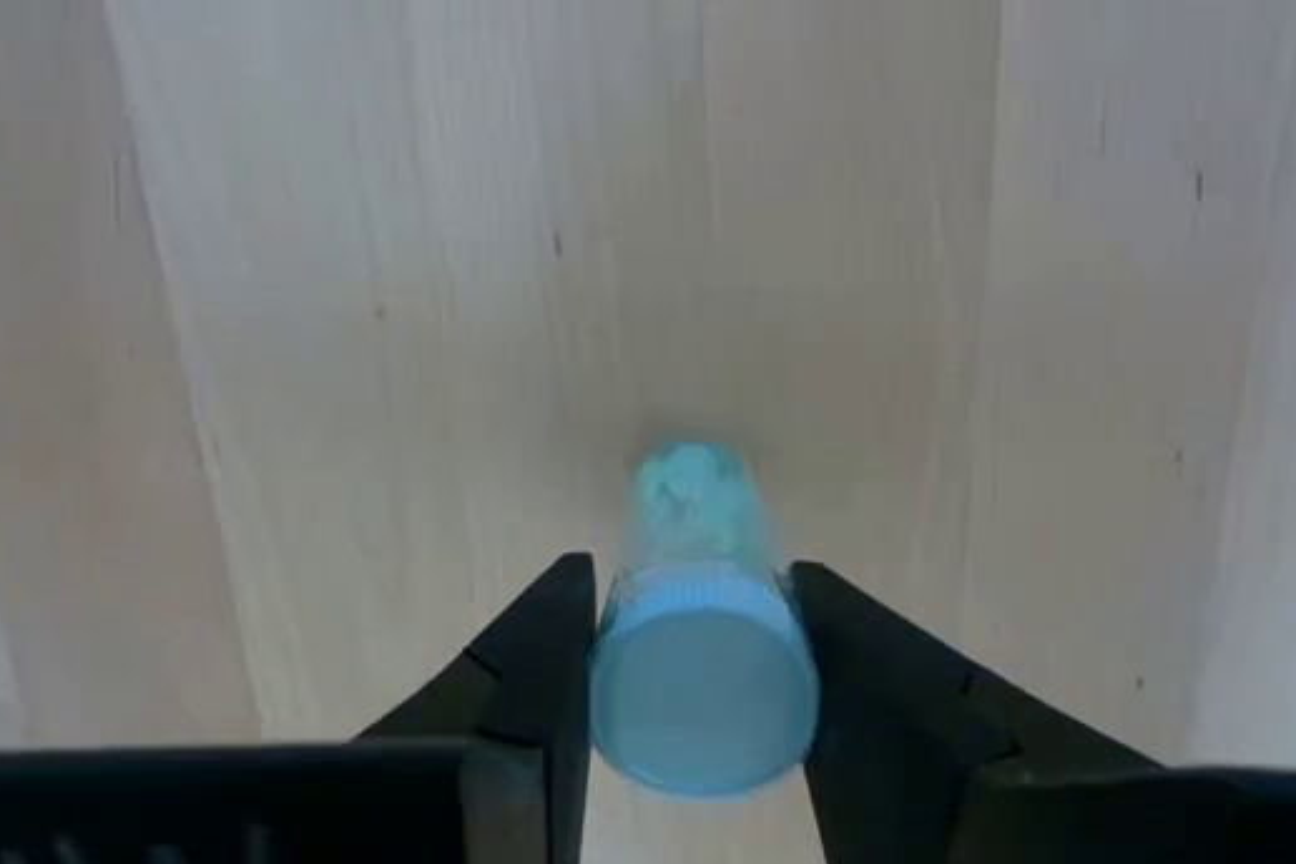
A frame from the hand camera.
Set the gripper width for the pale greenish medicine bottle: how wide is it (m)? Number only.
0.021
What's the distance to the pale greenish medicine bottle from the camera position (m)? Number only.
0.086
